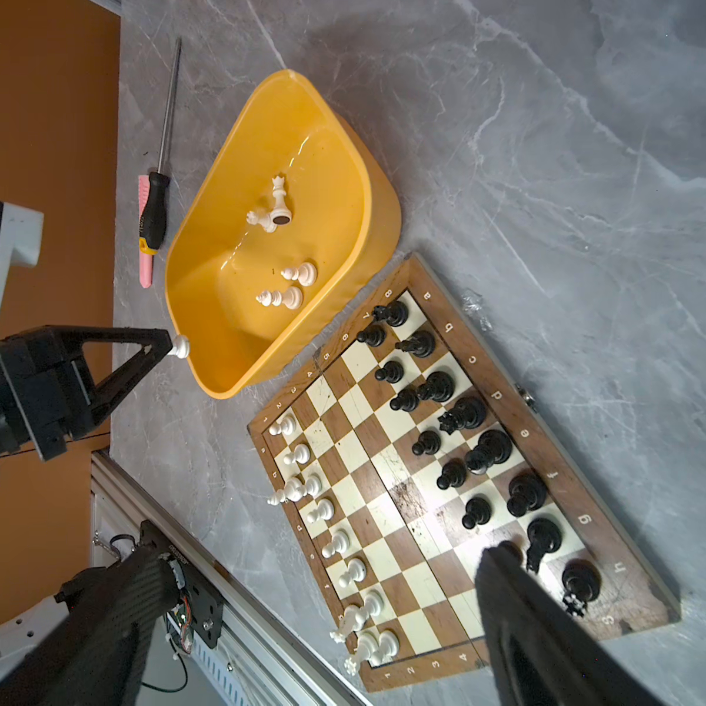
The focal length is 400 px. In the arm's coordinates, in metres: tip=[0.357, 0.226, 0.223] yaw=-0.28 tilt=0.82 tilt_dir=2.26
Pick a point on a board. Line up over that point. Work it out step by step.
Board: pixel (398, 518)
Spot straight below the gripper: (524, 420)
Error right in the image ≈ -0.086 m
Error up in the image ≈ -0.083 m
Image right, in the arm's axes = (cos(yaw), sin(yaw)) = (cos(-0.28), sin(-0.28)) = (0.961, -0.276)
Image up, in the arm's axes = (-sin(yaw), cos(yaw)) = (0.276, 0.961)
Move = error right * image right + error up * image up = -0.086 * (0.961, -0.276) + (-0.083) * (0.276, 0.961) = (-0.106, -0.056) m
New position = tip + move = (0.357, 0.226) + (-0.106, -0.056) = (0.251, 0.170) m
Length of the move = sqrt((-0.106)^2 + (-0.056)^2) = 0.120 m
Lined up to begin with (within 0.02 m)? 0.120 >= 0.02, so no
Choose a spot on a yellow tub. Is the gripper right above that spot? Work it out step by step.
Yellow tub: pixel (288, 138)
Spot straight below the gripper: (524, 420)
Error right in the image ≈ -0.191 m
Error up in the image ≈ 0.208 m
Image right, in the arm's axes = (cos(yaw), sin(yaw)) = (cos(-0.28), sin(-0.28)) = (0.961, -0.276)
Image up, in the arm's axes = (-sin(yaw), cos(yaw)) = (0.276, 0.961)
Move = error right * image right + error up * image up = -0.191 * (0.961, -0.276) + 0.208 * (0.276, 0.961) = (-0.126, 0.253) m
New position = tip + move = (0.357, 0.226) + (-0.126, 0.253) = (0.231, 0.479) m
Length of the move = sqrt((-0.126)^2 + 0.253^2) = 0.283 m
Lined up (within 0.02 m)? 0.283 >= 0.02, so no
